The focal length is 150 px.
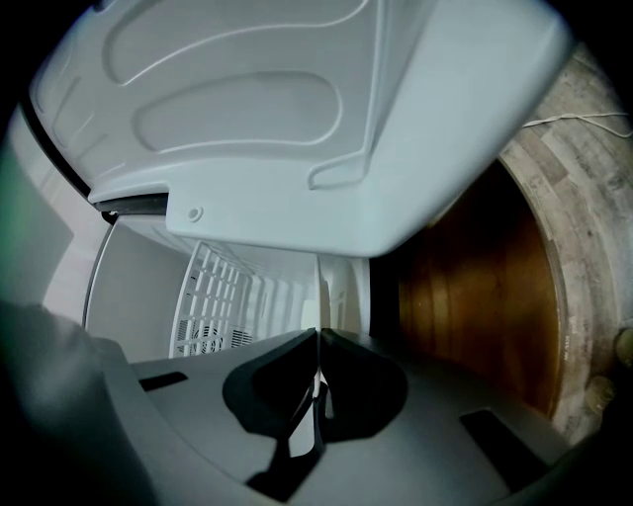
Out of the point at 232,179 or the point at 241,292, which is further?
the point at 241,292

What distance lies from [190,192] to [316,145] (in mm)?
83

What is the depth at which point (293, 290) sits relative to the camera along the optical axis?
0.324 metres

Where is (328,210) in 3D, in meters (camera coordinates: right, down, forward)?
(0.006, -0.024, 0.081)

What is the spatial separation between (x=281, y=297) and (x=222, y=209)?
0.899 feet

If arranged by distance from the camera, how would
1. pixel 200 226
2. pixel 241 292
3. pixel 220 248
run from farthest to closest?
1. pixel 241 292
2. pixel 220 248
3. pixel 200 226

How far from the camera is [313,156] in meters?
0.083

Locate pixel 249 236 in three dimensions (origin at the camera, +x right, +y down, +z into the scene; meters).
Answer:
(-0.034, -0.008, 0.071)

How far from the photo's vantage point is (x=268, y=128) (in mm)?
68

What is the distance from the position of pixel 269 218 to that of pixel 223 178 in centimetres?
4.4

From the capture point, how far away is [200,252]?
0.618 ft

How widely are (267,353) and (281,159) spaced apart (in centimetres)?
11.1

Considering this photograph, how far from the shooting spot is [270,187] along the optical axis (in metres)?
0.079

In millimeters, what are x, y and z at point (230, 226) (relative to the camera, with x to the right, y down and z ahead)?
(-45, -14, 70)

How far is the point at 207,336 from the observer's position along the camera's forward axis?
0.630 ft

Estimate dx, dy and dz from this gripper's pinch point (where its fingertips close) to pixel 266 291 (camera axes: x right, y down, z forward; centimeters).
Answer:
(-10.7, 3.0, 21.1)

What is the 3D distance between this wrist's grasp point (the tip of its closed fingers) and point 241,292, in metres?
0.264

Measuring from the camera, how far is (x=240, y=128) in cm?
6.6

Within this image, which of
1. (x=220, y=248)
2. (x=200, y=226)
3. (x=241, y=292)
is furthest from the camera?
(x=241, y=292)

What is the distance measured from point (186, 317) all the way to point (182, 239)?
0.111 metres

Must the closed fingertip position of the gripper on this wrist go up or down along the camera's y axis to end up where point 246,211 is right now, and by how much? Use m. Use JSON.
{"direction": "up", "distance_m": 0.075}

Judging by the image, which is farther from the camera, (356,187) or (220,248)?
(220,248)

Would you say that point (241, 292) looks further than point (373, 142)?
Yes

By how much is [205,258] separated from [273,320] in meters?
0.186

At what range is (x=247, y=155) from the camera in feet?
0.266

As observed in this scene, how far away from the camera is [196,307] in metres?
0.171

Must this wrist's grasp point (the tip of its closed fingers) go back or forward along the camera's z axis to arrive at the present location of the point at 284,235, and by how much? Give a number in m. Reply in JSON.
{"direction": "back", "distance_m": 0.033}
